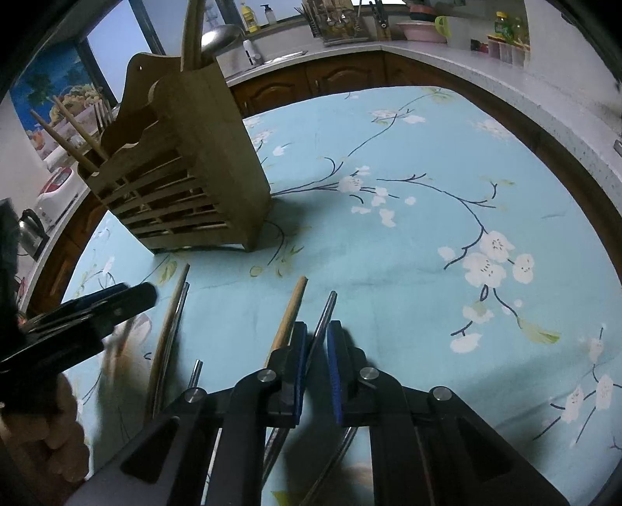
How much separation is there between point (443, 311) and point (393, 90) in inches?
15.94

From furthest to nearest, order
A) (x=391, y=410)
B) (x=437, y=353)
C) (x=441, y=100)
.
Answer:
(x=441, y=100), (x=437, y=353), (x=391, y=410)

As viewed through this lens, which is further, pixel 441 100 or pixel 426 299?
pixel 441 100

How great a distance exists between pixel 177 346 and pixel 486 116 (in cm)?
45.2

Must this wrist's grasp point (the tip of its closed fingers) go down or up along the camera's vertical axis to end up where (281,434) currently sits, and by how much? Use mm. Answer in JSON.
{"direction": "down", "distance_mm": 49}

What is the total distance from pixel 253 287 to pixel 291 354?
0.079 meters

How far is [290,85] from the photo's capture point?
87.2 cm

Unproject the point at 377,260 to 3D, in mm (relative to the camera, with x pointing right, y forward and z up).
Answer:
(38, 145, 4)

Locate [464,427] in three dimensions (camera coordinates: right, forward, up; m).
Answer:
(0.043, 0.048, -0.046)

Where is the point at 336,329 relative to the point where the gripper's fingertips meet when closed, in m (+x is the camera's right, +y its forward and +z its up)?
(0.009, -0.021, 0.008)

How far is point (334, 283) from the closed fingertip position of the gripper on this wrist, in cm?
3.2

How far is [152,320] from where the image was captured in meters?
0.168

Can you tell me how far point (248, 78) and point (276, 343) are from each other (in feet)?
3.873

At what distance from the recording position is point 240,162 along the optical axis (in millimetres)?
156

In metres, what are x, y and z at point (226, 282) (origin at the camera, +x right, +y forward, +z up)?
(-0.066, 0.168, -0.011)

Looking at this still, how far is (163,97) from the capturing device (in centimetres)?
8.2

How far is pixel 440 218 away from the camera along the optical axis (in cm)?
15.0

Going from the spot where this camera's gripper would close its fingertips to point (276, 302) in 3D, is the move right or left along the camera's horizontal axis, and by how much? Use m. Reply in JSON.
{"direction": "left", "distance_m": 0.026}

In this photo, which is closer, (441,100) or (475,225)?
(475,225)

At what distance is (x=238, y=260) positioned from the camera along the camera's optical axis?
17.7 centimetres

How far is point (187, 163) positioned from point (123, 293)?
0.309ft

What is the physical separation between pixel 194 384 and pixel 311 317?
3.52 inches

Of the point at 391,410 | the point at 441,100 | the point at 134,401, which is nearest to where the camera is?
the point at 391,410

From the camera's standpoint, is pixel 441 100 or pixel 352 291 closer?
pixel 352 291

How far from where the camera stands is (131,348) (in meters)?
0.157

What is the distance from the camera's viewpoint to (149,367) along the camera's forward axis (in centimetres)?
14.2

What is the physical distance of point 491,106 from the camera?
243mm
